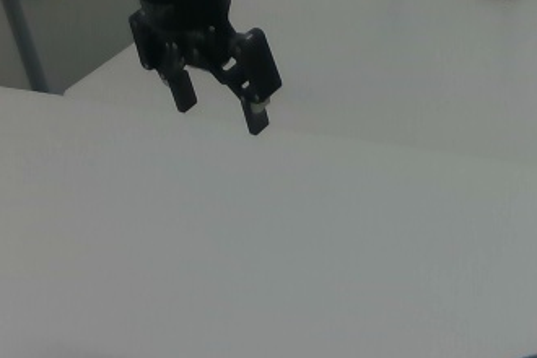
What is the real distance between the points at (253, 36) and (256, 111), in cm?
7.6
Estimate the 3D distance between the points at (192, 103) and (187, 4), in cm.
15.8
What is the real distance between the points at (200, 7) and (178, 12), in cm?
1.9
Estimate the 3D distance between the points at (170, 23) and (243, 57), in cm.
6.7
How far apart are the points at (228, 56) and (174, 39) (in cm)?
4.9
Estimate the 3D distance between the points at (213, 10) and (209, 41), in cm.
3.1
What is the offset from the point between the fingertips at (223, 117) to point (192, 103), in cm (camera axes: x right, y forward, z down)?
-3.3, 2.5, -1.6
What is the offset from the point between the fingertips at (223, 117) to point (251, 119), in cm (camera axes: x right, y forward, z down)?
3.1, -4.3, 0.5
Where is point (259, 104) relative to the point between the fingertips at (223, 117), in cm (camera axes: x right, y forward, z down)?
3.9, -4.6, -0.8
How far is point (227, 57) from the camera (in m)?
0.87
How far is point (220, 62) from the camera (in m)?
0.87
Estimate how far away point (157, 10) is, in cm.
82.3
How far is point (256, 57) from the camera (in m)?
0.85
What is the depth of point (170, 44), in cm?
87.3
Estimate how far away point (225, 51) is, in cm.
85.3
